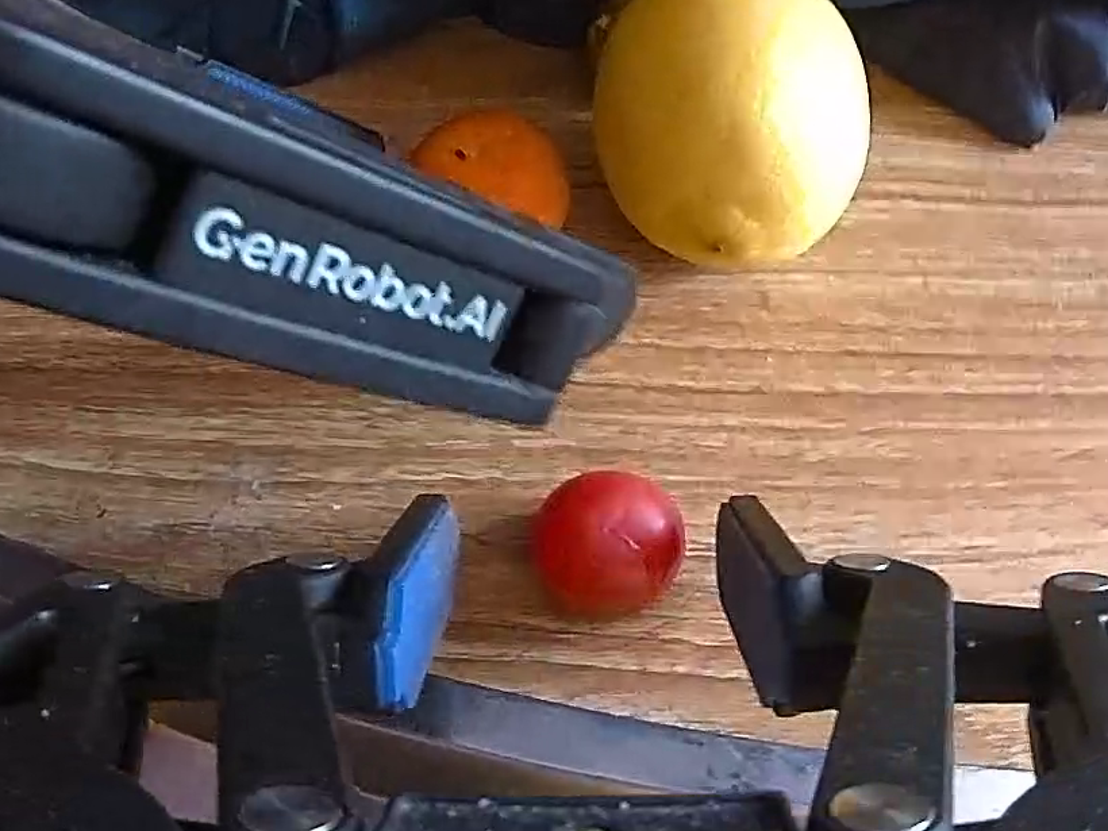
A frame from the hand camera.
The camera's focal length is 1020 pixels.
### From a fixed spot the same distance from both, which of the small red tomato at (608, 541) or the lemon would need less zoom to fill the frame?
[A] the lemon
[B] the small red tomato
A

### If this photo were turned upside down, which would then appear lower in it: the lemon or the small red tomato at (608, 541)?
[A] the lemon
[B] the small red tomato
A

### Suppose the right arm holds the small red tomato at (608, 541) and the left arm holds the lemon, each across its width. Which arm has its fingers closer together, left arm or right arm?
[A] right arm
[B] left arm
A

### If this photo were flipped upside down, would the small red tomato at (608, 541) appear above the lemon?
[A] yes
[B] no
A

